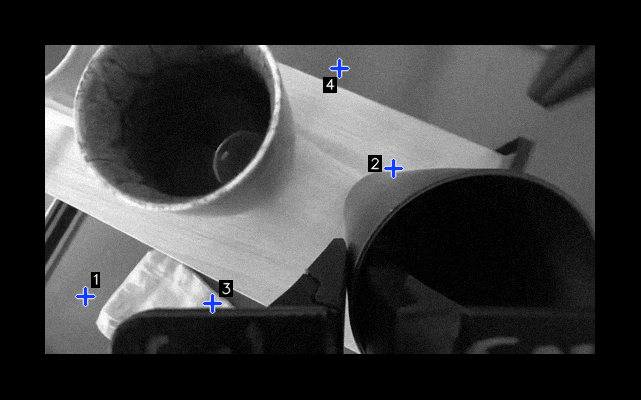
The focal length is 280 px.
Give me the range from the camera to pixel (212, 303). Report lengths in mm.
383
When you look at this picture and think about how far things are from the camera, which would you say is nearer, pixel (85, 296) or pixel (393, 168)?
pixel (393, 168)
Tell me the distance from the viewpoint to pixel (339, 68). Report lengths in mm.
415
